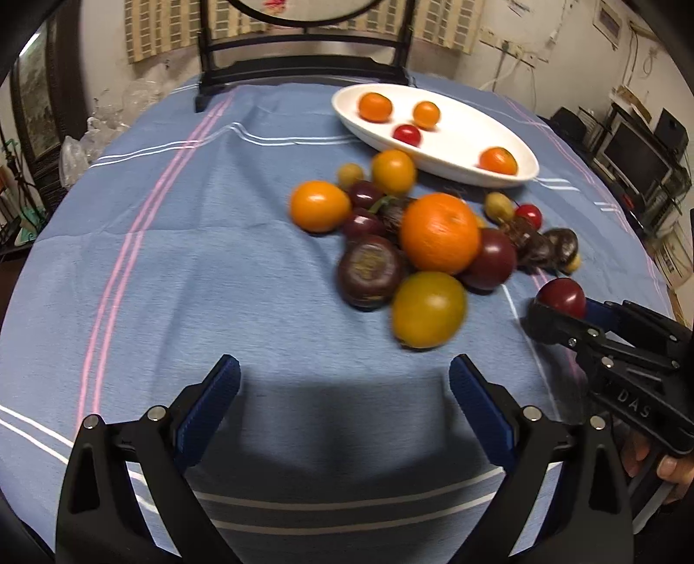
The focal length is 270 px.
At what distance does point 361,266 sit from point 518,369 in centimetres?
11.5

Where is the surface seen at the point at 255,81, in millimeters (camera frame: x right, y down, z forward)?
(-158, -362, 353)

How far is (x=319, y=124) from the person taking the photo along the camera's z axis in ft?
0.90

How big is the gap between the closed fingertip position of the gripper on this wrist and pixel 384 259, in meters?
0.05

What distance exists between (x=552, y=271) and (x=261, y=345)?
23.7cm

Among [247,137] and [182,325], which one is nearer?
[182,325]

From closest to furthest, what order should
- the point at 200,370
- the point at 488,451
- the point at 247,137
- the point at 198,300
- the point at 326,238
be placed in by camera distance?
the point at 488,451
the point at 200,370
the point at 198,300
the point at 326,238
the point at 247,137

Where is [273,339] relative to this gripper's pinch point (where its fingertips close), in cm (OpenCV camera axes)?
(-3.6, -0.7, 0.2)

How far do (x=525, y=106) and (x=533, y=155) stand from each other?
1205 mm

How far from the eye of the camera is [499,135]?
0.29 meters

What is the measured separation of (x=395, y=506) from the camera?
9.0 cm

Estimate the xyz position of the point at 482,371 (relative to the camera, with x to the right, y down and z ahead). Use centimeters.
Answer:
(7.8, 4.9, 13.0)

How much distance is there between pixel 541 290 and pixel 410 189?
0.403ft

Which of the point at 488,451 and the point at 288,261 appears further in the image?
the point at 288,261

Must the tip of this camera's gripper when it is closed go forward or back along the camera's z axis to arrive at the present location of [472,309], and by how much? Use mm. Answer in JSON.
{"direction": "forward", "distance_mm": 21}

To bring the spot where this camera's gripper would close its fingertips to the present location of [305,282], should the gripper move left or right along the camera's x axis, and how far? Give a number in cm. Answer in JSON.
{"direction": "left", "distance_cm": 2.2}

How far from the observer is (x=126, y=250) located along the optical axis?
0.15 metres

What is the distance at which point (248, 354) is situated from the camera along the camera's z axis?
0.13 metres

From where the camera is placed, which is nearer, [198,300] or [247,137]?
[198,300]

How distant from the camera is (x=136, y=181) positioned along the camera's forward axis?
0.20 metres

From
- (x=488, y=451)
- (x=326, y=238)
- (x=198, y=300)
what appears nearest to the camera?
(x=488, y=451)

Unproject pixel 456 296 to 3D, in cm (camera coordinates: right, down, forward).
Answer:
(5.4, 0.6, 12.1)

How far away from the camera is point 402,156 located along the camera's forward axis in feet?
0.61

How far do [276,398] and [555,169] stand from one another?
50.9 centimetres

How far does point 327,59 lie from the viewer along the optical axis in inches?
13.08

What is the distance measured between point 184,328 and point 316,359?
3.03 inches

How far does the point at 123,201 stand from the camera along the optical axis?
0.18 metres
